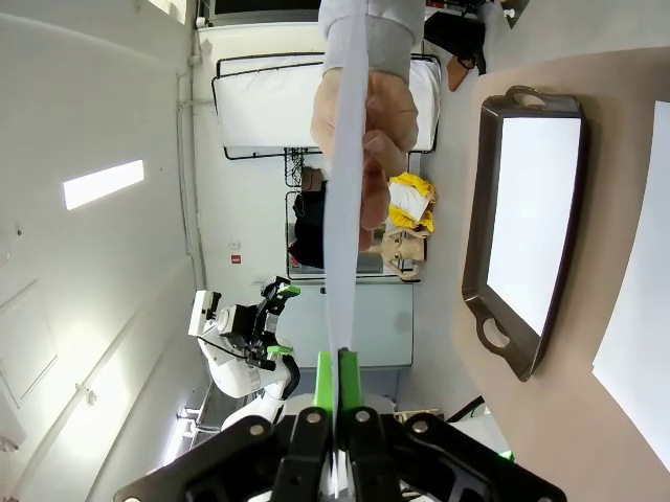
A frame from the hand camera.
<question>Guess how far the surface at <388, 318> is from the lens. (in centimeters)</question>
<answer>470.4 centimeters</answer>
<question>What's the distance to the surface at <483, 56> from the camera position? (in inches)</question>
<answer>90.8 inches</answer>
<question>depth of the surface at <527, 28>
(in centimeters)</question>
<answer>168.7 centimeters</answer>
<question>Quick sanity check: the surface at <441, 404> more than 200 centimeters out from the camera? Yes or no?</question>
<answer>yes</answer>
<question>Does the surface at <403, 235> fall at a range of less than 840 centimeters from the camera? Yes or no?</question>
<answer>yes</answer>
